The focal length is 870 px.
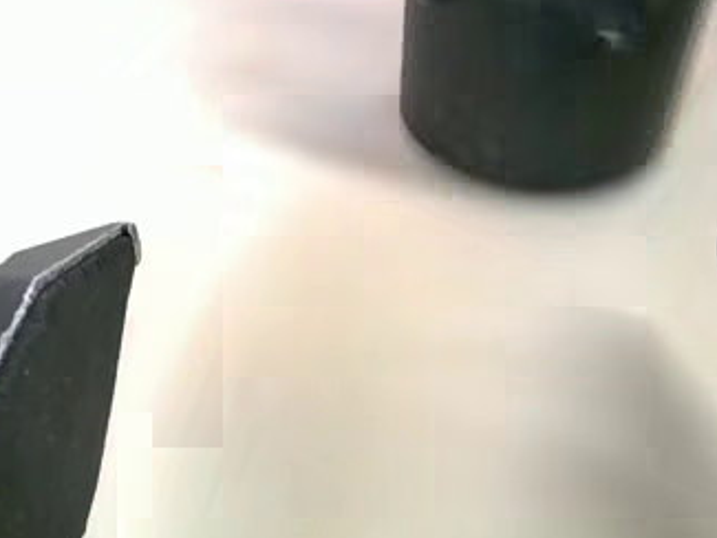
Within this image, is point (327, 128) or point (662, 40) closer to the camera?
point (662, 40)

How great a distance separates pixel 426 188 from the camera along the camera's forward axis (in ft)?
0.457

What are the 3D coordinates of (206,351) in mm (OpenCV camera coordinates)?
(-20, 11, 116)

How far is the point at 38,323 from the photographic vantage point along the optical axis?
2.89 inches

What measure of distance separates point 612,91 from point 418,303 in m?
0.042

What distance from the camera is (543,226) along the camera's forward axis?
0.133 metres

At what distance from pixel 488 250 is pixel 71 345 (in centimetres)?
6.7

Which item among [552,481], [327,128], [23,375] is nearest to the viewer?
[23,375]

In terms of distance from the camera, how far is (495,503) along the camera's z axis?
0.331 ft

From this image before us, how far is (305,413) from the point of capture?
10.9cm

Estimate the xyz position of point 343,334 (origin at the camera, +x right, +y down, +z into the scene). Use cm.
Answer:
(-0.2, 0.8, 11.8)

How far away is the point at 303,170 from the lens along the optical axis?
14.2 centimetres

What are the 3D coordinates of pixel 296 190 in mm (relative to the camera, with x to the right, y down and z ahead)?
(-10, -13, 138)

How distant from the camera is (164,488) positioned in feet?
0.335

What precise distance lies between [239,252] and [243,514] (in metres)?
0.042

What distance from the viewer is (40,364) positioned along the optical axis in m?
0.073

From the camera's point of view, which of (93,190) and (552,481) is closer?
(552,481)

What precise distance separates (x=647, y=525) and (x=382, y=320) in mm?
42

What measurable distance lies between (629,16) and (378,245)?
48 millimetres

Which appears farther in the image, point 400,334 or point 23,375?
point 400,334

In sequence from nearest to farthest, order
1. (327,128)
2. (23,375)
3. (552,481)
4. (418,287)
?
1. (23,375)
2. (552,481)
3. (418,287)
4. (327,128)

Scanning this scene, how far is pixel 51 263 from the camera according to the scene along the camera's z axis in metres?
0.081
